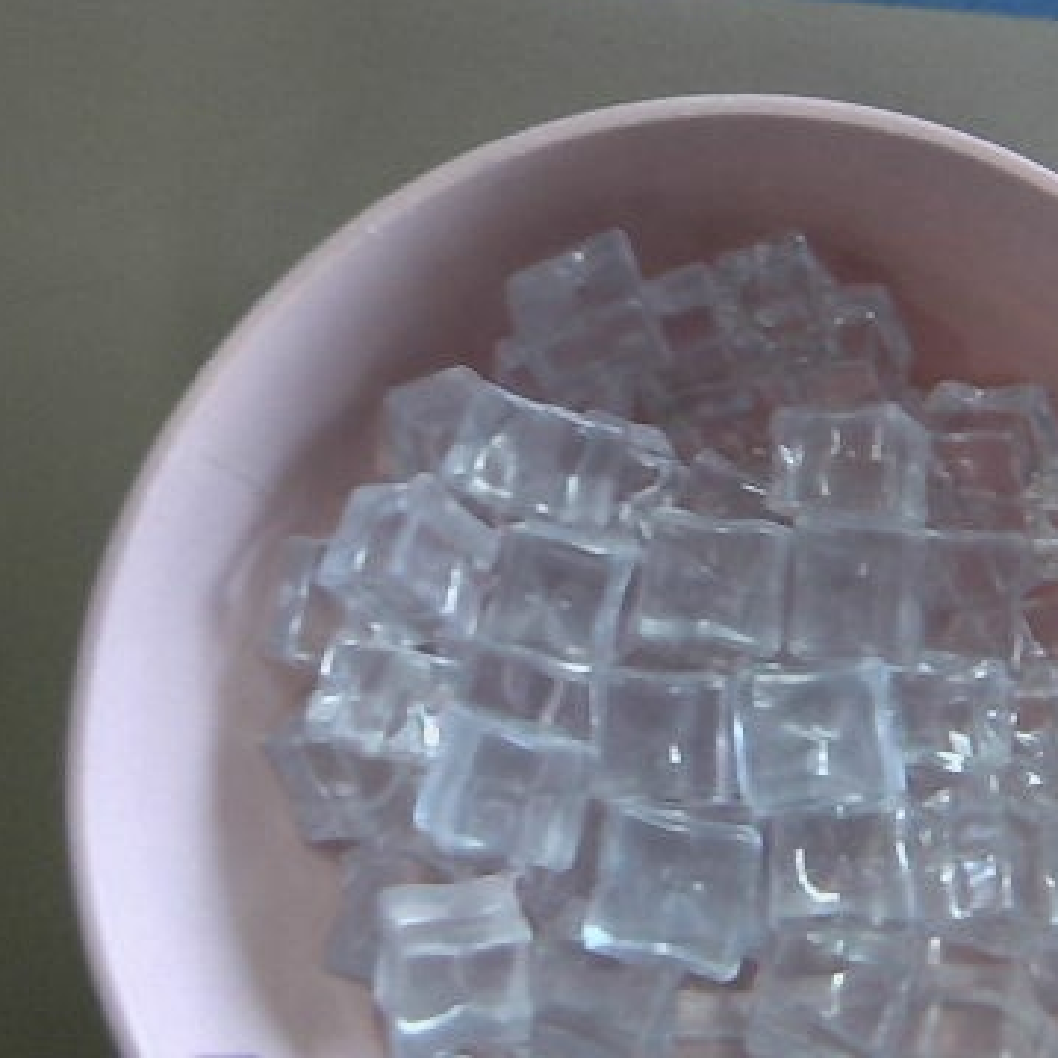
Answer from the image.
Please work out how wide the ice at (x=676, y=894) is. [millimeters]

about 28 millimeters

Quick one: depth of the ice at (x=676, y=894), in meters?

about 0.232 meters

